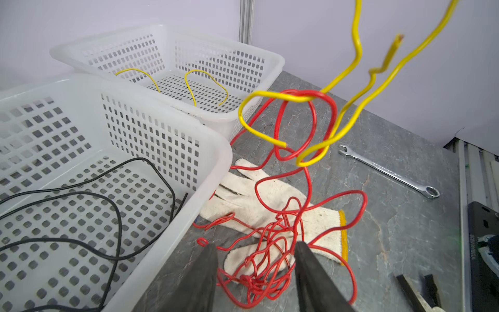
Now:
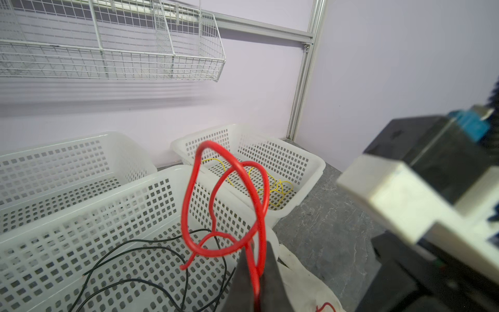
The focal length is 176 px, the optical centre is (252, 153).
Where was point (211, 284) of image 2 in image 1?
[157, 217]
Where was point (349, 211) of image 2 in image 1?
[311, 115]
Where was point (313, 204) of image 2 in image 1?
[274, 113]
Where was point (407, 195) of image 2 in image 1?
out of view
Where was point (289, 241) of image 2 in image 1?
[250, 154]
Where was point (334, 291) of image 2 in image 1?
[301, 190]
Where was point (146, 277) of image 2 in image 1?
[56, 233]
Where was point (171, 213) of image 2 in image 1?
[82, 149]
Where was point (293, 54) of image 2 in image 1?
out of view
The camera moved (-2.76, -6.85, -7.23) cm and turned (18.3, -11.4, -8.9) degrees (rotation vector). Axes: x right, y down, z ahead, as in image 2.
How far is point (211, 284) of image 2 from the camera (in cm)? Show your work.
In image 1: (157, 217)
Lens distortion: small, but non-square pixels can throw off triangulation
Estimated depth: about 28.7 cm
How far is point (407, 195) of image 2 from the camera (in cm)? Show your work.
In image 1: out of view, so can't triangulate
Estimated depth: about 6.9 cm
